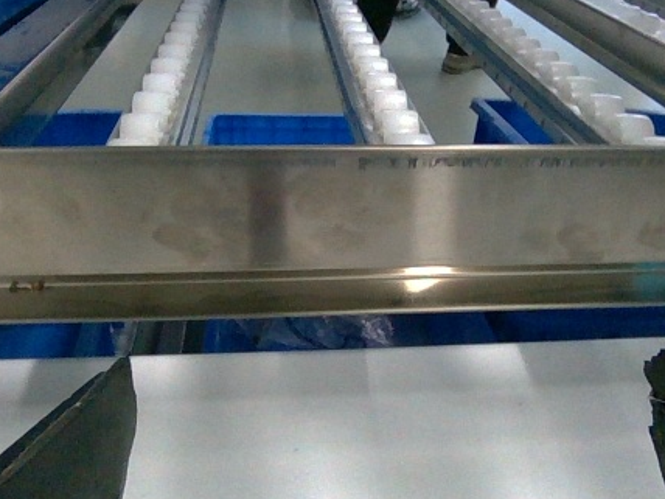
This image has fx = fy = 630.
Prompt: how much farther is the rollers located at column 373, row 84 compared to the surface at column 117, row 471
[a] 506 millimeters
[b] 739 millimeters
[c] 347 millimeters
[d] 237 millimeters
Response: c

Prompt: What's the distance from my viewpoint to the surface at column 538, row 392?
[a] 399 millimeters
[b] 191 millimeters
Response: a

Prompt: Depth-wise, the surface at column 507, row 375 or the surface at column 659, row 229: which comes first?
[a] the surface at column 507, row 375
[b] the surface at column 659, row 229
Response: b

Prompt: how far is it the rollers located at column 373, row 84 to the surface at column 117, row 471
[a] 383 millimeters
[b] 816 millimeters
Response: a

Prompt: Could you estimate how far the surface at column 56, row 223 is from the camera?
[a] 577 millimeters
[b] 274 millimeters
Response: b

